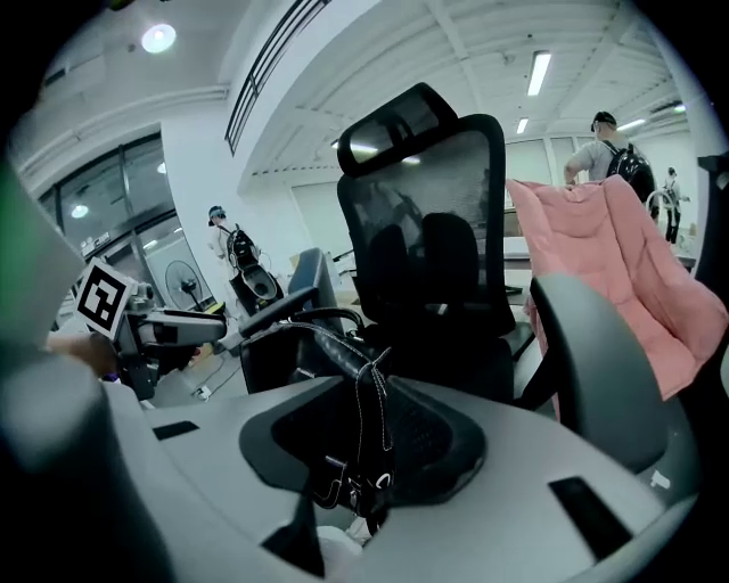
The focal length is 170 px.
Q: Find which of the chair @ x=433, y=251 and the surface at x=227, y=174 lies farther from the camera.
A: The surface at x=227, y=174.
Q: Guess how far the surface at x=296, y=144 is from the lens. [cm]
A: 219.7 centimeters.
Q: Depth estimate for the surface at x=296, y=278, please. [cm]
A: 75.2 centimeters.
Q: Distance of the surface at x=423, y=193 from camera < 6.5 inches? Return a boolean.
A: False
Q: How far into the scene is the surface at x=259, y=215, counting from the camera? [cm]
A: 286.2 centimeters.
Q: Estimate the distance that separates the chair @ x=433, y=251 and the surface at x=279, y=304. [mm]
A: 427 millimeters.
